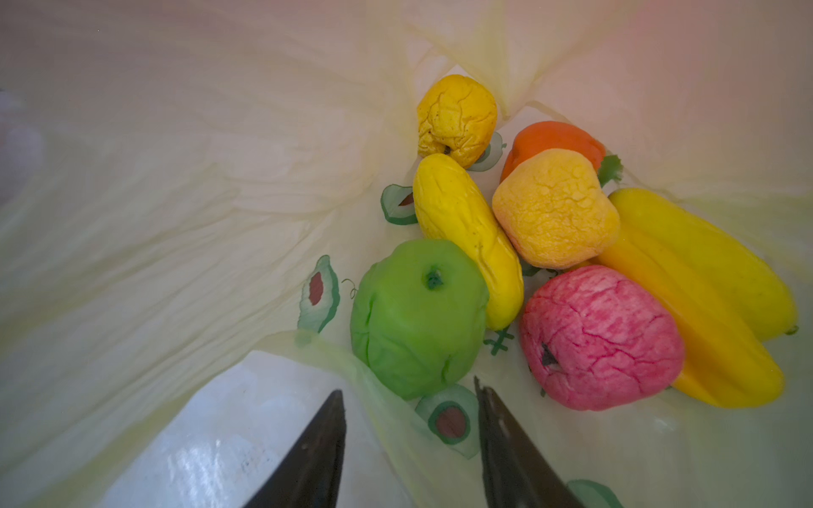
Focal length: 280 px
The TCP must translate sideways to align with the small yellow fruit at 557,216, by 8.1 cm to the right.
In the end effector's own frame, reaching the fat yellow fruit at 453,210 takes a move of 3.0 cm to the right, 2.2 cm up and 10.9 cm forward.
Laterally, the pink fruit at 602,343 lies away from the gripper tips by 9.0 cm to the right.
Counting only the direction the gripper points, the pink fruit at 602,343 is ahead of the jaw tips by 3.5 cm.
The gripper's vertical error to the small yellow fruit at 557,216, expressed in its own frame, is 3.1 cm up.
